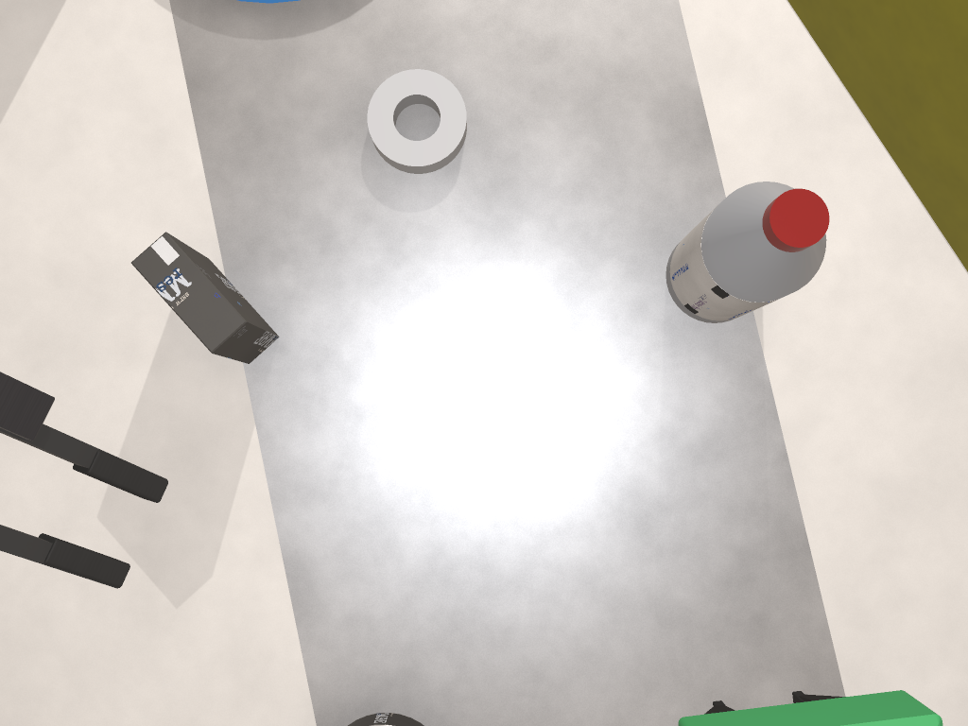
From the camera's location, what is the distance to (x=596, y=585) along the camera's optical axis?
65.5cm

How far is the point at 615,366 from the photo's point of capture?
0.67 m

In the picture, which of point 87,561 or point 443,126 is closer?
point 87,561

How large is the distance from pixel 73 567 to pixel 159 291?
0.20 metres

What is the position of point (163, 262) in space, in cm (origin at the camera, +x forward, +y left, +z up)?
(57.6, 18.9, 5.9)

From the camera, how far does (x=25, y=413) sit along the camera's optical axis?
391mm

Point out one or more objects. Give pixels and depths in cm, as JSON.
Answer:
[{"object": "box", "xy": [204, 300], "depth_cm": 57.4}]

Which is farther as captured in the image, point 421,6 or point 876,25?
point 876,25

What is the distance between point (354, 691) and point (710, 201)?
41.0 centimetres

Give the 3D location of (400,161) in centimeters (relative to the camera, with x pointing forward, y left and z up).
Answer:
(65.6, 5.6, 13.6)

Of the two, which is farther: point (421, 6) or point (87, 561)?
point (421, 6)

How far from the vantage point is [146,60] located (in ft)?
2.23

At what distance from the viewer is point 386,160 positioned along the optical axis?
0.67 m

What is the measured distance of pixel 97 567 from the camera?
16.76 inches

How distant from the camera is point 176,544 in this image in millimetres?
657

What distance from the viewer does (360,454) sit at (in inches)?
26.03

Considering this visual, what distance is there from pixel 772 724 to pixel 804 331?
314 millimetres

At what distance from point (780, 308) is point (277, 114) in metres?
0.37
